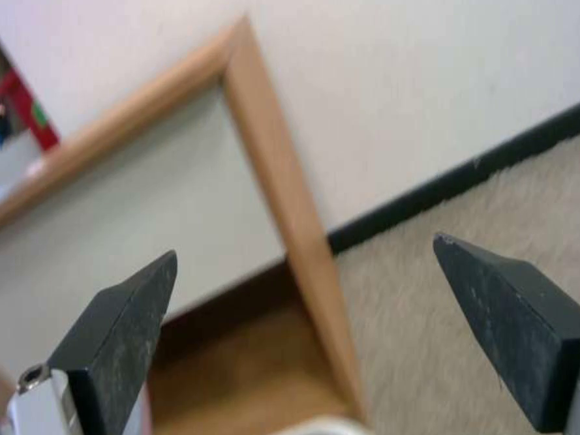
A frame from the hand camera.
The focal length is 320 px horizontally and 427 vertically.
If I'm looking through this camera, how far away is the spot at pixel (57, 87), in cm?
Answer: 60.3 cm
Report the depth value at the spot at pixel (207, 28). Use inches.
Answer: 23.2 in
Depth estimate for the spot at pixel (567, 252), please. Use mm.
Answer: 549 mm
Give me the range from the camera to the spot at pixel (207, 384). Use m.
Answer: 0.574 m
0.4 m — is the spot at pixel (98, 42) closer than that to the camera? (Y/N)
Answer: N
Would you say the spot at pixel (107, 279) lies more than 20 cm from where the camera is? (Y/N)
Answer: Y
